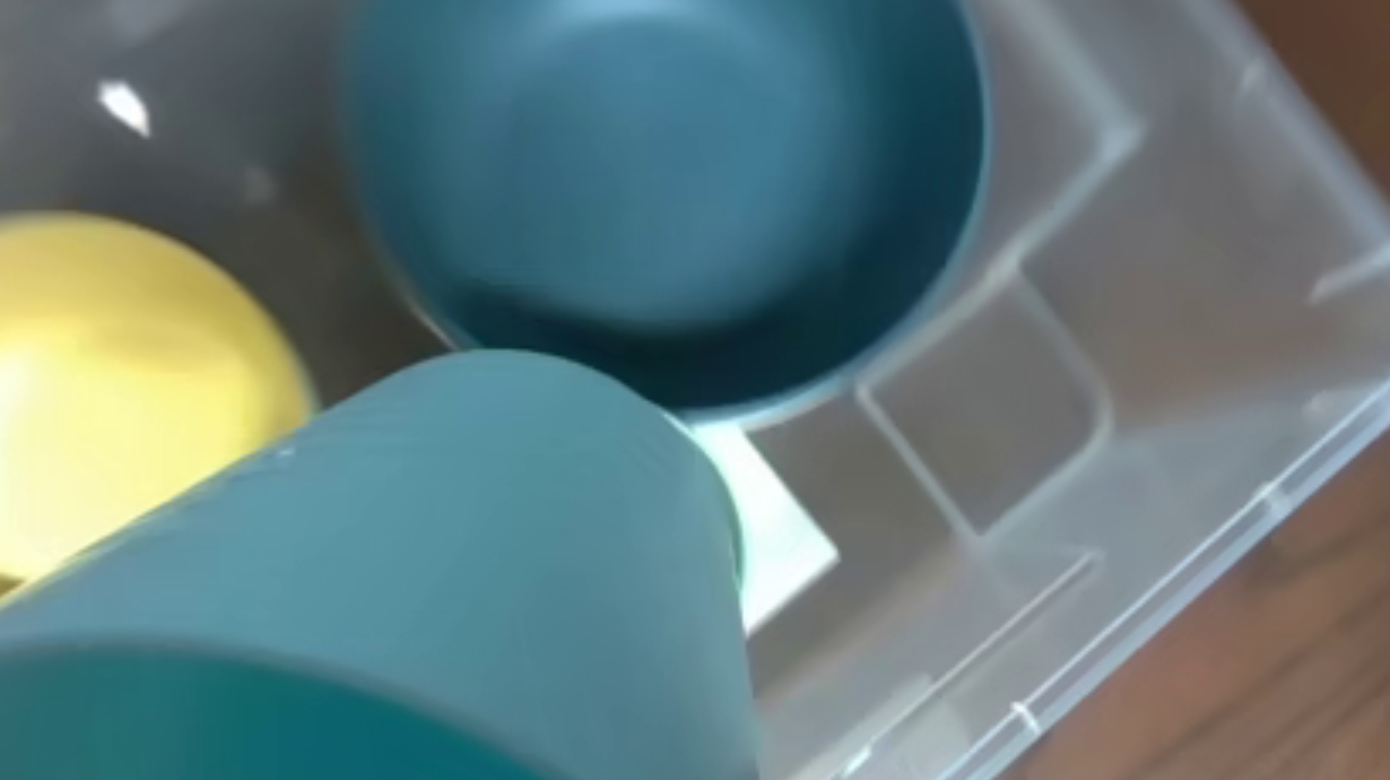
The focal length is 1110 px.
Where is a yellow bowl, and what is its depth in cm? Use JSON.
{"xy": [45, 371], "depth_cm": 31.8}
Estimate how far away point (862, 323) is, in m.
0.30
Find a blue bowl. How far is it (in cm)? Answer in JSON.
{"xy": [666, 76], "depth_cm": 33.5}
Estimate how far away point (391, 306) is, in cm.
35.9
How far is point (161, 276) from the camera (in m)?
0.29
